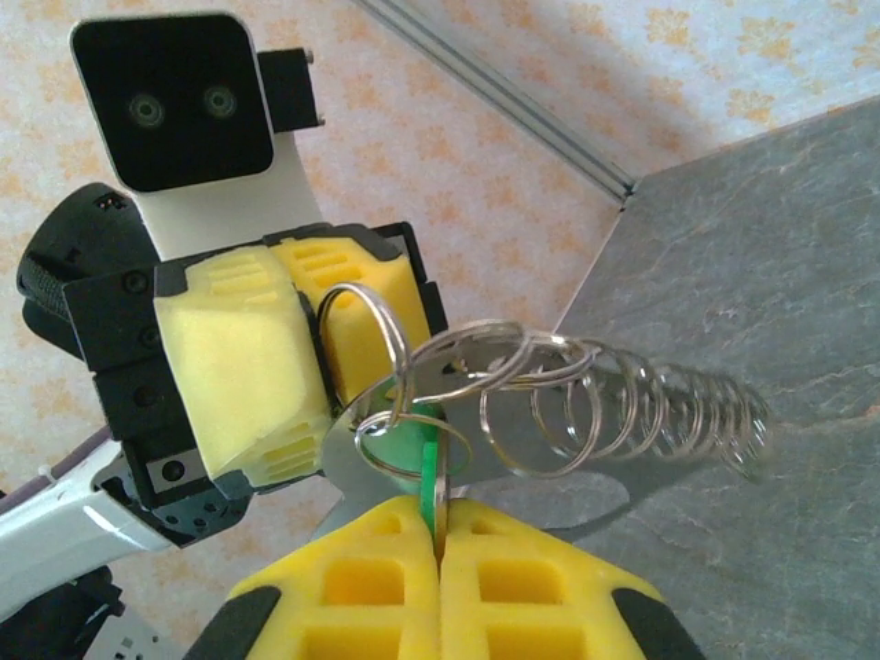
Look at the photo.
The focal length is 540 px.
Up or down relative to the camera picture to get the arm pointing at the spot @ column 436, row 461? up
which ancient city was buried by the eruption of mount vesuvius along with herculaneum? pompeii
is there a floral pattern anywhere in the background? yes, there's a pale surface with orange flower shapes on it.
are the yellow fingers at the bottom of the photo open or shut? they're closed, pinched together around something thin.
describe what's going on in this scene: a gripper with yellow fingers is holding something thin with a bit of green on it, near a string of shiny metal rings or coils. another robot gripper with yellow fingers and a black camera-like panel is close by. behind them are a grey stone-look surface and a pale surface with orange flowers.
